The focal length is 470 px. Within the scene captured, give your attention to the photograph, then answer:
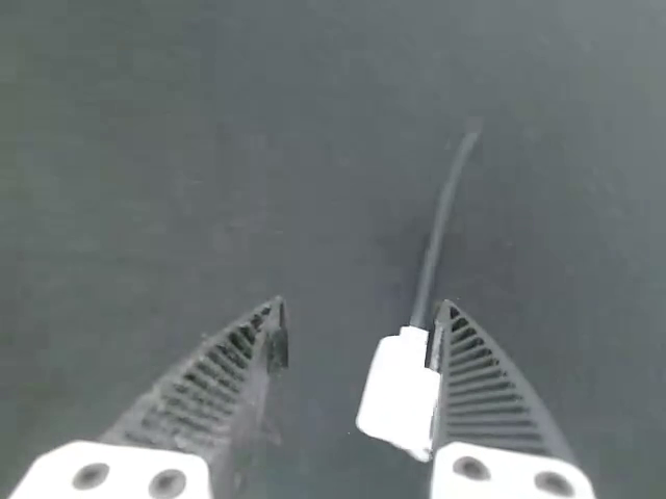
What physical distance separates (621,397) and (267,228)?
0.690 feet

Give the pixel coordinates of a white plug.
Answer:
(398, 397)

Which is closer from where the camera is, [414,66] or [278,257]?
[278,257]

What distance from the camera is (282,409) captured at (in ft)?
0.751

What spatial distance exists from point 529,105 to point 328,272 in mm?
160

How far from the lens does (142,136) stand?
0.807 ft

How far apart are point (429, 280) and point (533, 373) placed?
0.073m

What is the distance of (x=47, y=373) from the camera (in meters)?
0.217

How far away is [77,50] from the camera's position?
9.85 inches

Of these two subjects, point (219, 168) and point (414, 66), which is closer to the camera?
point (219, 168)

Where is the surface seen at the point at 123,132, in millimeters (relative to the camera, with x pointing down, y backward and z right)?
(-57, -245, -105)

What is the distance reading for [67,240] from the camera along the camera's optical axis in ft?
0.755

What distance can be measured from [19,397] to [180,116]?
154mm

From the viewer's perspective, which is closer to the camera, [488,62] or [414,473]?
[414,473]

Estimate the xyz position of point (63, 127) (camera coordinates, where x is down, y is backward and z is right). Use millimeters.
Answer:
(-59, -241, -134)

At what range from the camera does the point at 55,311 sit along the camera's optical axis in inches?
8.77

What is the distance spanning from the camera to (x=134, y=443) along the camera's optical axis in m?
0.082

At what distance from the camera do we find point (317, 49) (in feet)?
0.890
